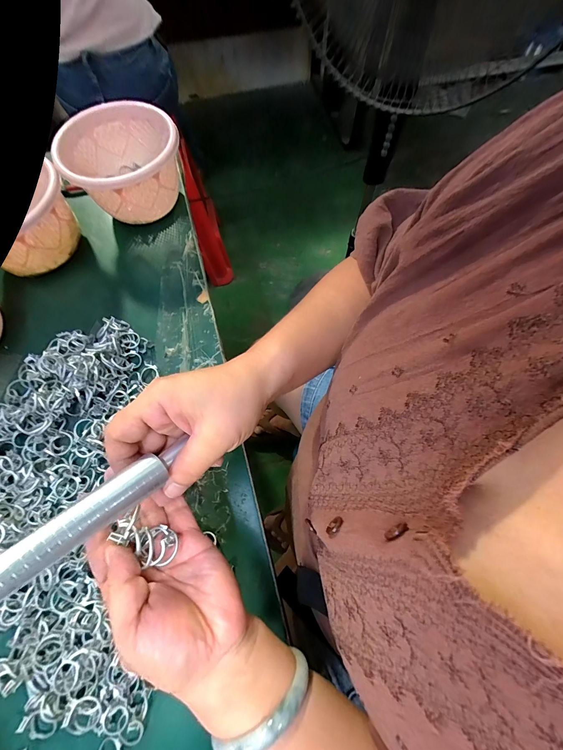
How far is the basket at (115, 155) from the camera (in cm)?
40.7
